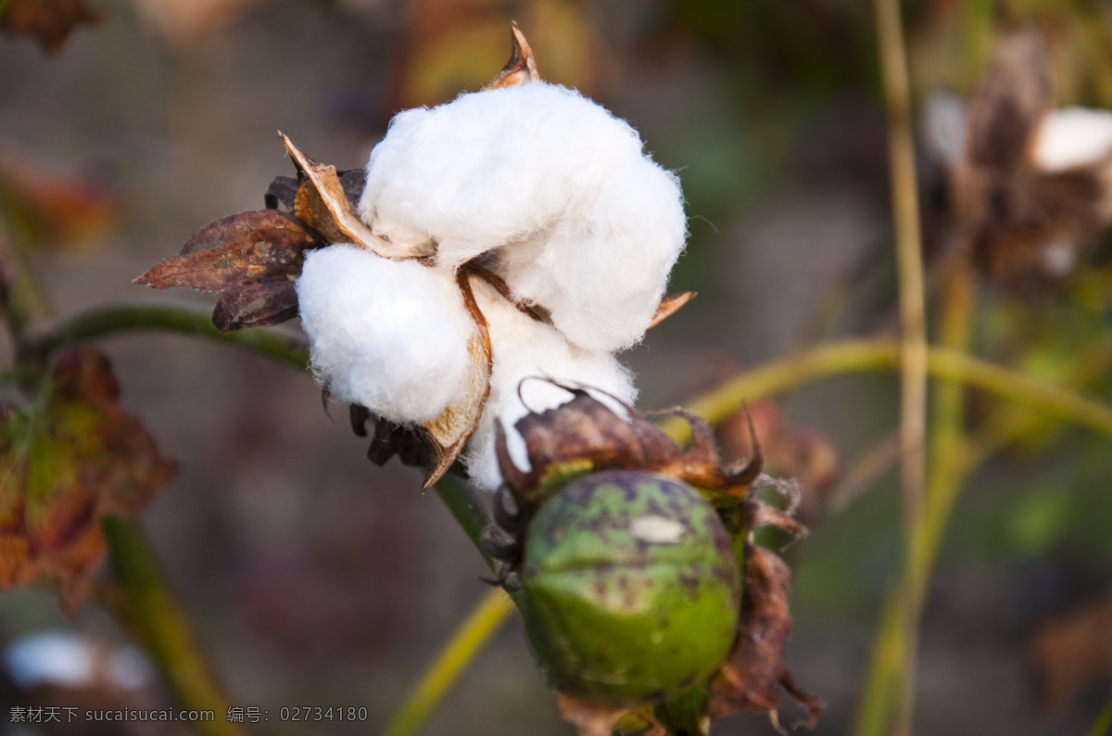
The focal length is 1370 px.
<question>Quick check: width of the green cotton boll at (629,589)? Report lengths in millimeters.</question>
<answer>Something like 34 mm.</answer>
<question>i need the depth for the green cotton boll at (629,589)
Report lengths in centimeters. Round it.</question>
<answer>21 cm from the camera.</answer>
